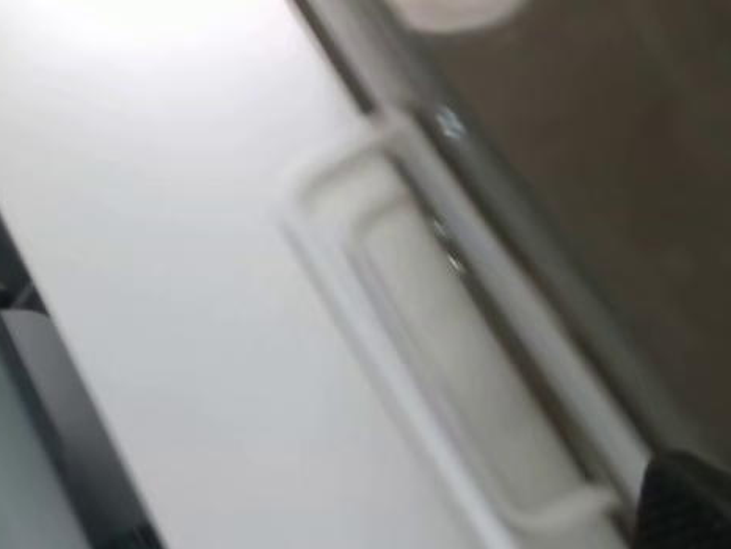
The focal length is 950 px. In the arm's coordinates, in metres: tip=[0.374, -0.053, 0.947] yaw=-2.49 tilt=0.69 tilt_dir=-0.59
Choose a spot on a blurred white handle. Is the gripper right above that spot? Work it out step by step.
Blurred white handle: pixel (438, 381)
Going straight down, the gripper lands at: (390, 482)
Offset right in the image ≈ 0.018 m
Offset up in the image ≈ 0.034 m
Image right, in the arm's axes = (cos(yaw), sin(yaw)) = (cos(-2.49), sin(-2.49)) = (-0.795, -0.606)
Image up, in the arm's axes = (-sin(yaw), cos(yaw)) = (0.606, -0.795)
Move = offset right × image right + offset up × image up = 0.018 × (-0.795, -0.606) + 0.034 × (0.606, -0.795) = (0.006, -0.038) m
Goal = tip + move = (0.374, -0.053) + (0.006, -0.038) = (0.380, -0.091) m
Distance to move = √(0.006² + (-0.038)²) = 0.038 m
Lined up (within 0.02 m)? 0.038 ≥ 0.02, so no
